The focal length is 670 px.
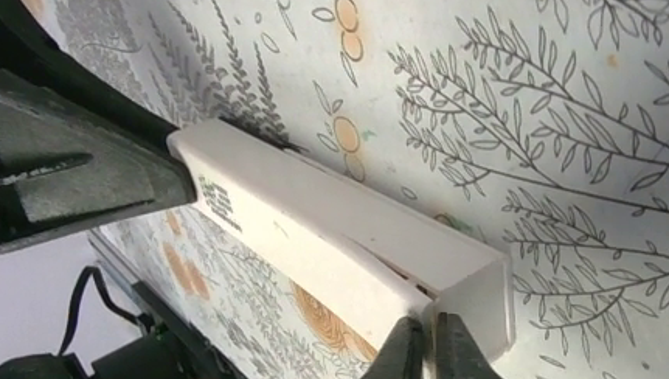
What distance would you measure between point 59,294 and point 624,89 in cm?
79.0

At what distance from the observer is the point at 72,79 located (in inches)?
10.75

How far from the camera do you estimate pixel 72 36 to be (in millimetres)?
442

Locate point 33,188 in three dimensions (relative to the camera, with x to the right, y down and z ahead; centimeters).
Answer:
(-10.6, 0.1, 25.7)

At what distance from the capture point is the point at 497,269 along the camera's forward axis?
0.483 ft

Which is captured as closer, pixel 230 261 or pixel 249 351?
pixel 230 261

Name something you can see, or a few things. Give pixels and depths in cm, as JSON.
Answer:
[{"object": "back cover", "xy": [440, 272], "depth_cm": 14.6}]

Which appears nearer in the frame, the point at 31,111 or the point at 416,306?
the point at 416,306

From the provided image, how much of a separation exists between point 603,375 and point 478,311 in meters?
0.031

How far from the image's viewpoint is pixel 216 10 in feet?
0.784

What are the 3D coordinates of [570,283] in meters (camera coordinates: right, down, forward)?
(0.050, 0.020, 0.137)

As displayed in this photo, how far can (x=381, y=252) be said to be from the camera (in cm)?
15.7

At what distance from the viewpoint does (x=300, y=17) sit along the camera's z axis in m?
0.191

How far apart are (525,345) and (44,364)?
422mm

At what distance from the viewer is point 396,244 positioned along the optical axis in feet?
0.525

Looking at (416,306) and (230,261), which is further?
(230,261)

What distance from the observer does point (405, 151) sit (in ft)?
0.565

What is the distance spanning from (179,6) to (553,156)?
7.11 inches
